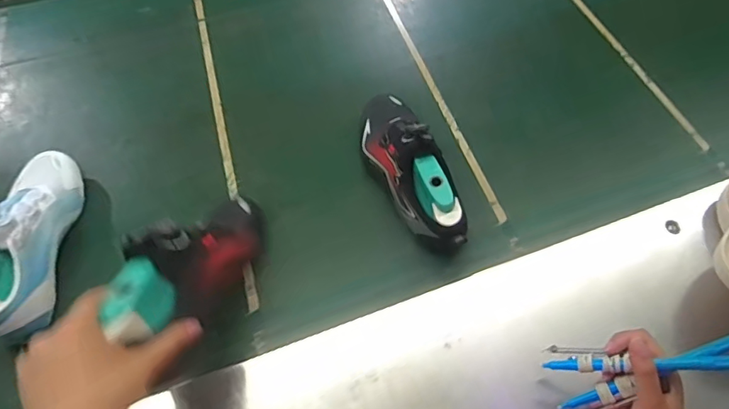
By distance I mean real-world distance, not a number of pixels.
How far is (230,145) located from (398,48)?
294 millimetres

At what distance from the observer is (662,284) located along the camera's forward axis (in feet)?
1.670

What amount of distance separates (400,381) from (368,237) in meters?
0.195

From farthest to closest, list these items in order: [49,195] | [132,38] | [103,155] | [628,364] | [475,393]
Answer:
[132,38]
[103,155]
[49,195]
[475,393]
[628,364]

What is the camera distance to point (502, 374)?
1.609ft

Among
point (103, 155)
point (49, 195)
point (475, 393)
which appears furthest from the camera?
point (103, 155)

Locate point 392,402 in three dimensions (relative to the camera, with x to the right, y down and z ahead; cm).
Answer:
(3.0, 19.1, 47.9)

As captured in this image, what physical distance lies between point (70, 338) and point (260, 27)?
1.869 ft

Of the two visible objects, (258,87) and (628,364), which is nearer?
(628,364)

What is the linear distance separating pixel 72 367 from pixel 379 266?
316 millimetres

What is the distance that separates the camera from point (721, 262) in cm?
41.7

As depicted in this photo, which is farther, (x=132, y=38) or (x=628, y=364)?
(x=132, y=38)

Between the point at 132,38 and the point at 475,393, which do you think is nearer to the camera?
the point at 475,393

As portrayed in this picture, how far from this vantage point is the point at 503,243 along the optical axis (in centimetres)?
57.6

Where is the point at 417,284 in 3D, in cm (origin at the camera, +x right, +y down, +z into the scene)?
(6.8, 9.8, 59.4)

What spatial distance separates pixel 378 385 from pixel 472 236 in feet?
0.691

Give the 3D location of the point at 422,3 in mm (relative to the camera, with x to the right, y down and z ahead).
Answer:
(106, -353, 828)

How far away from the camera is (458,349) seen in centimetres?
49.1

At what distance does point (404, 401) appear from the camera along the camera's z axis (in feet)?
1.570

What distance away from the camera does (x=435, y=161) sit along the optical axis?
1.763 feet

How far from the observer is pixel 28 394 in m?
0.394

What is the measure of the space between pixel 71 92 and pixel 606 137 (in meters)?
0.812

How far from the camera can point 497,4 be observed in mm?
786
